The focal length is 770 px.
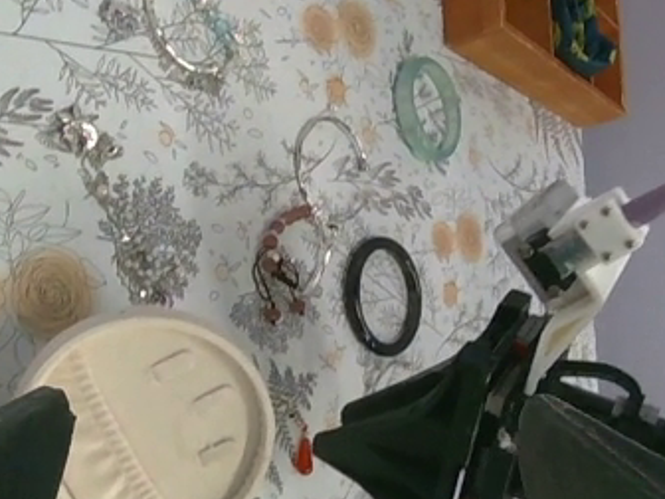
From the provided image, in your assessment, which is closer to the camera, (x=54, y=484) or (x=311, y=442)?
(x=54, y=484)

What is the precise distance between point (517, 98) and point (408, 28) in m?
0.171

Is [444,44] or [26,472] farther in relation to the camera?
[444,44]

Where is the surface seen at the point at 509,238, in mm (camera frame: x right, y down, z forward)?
(68, -4, 303)

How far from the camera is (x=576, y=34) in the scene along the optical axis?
0.674 m

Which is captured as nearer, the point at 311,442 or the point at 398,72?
the point at 311,442

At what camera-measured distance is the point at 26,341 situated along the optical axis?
30.7cm

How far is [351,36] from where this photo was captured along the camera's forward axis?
0.511m

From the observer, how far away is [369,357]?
1.584ft

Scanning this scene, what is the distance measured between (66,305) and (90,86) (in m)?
0.100

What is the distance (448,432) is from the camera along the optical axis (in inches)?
13.22

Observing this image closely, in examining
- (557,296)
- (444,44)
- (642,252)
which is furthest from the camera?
(642,252)

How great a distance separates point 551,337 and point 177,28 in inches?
9.32

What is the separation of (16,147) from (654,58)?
71.2cm

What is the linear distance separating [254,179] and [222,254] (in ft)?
0.163

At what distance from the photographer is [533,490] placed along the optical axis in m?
0.140

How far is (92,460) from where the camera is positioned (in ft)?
0.932

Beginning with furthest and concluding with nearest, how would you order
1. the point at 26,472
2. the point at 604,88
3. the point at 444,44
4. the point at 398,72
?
1. the point at 604,88
2. the point at 444,44
3. the point at 398,72
4. the point at 26,472

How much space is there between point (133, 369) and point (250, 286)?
131 millimetres

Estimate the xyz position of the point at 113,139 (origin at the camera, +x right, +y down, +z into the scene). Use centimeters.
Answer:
(-10.0, -5.0, 35.5)

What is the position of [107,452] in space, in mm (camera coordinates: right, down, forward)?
(-86, 77, 286)

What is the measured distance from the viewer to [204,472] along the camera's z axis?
0.996 feet

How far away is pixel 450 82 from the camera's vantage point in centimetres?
58.4
